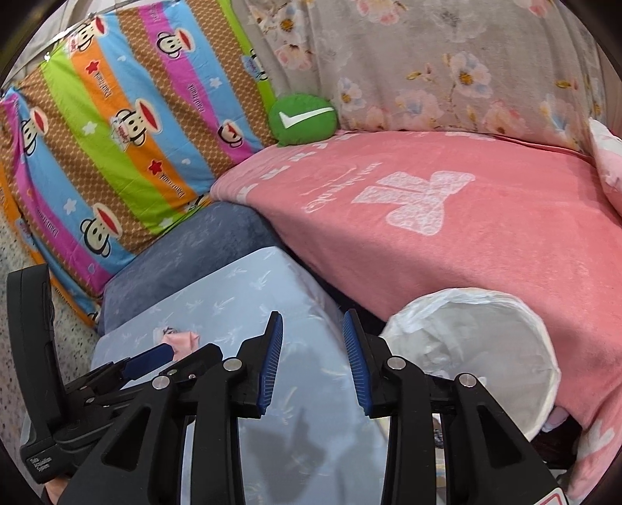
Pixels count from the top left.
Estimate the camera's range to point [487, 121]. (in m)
0.581m from the camera.
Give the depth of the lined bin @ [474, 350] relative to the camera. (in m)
The lined bin @ [474, 350] sits about 0.341m away.
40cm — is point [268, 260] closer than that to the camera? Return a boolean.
false
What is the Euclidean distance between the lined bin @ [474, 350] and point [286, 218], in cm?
About 55.0cm apart.
